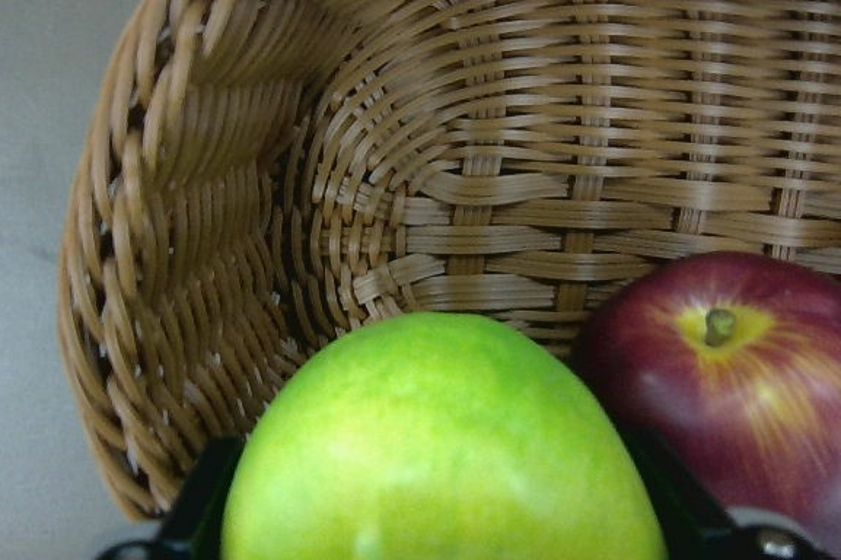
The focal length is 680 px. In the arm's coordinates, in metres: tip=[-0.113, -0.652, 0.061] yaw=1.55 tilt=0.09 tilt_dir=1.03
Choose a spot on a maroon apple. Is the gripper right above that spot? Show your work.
Maroon apple: at (713, 355)
Where the gripper would land: (401, 365)
Offset right in the picture ≈ 0.068 m
Offset up in the picture ≈ 0.023 m
Picture right, in the arm's axes = (cos(yaw), sin(yaw)) = (cos(1.55), sin(1.55)) = (0.021, 1.000)
Picture up, in the arm's axes = (-sin(yaw), cos(yaw)) = (-1.000, 0.021)
Move = offset right × picture right + offset up × picture up = 0.068 × (0.021, 1.000) + 0.023 × (-1.000, 0.021) = (-0.022, 0.068) m
New position = tip + move = (-0.113, -0.652) + (-0.022, 0.068) = (-0.135, -0.584) m
Distance to move = √((-0.022)² + 0.068²) = 0.071 m
Lined up (within 0.02 m)? 0.071 ≥ 0.02, so no
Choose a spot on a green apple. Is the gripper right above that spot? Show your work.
Green apple: at (435, 436)
Where the gripper would land: (401, 365)
Offset right in the picture ≈ -0.005 m (measured in the arm's xy plane; from this camera angle, the point appears right of the landing spot)
Offset up in the picture ≈ 0.025 m (measured in the arm's xy plane; from this camera angle, the point appears below the landing spot)
Picture right, in the arm's axes = (cos(yaw), sin(yaw)) = (cos(1.55), sin(1.55)) = (0.021, 1.000)
Picture up, in the arm's axes = (-sin(yaw), cos(yaw)) = (-1.000, 0.021)
Move = offset right × picture right + offset up × picture up = -0.005 × (0.021, 1.000) + 0.025 × (-1.000, 0.021) = (-0.025, -0.004) m
New position = tip + move = (-0.113, -0.652) + (-0.025, -0.004) = (-0.138, -0.656) m
Distance to move = √((-0.025)² + (-0.004)²) = 0.025 m
Lined up (within 0.02 m)? 0.025 ≥ 0.02, so no
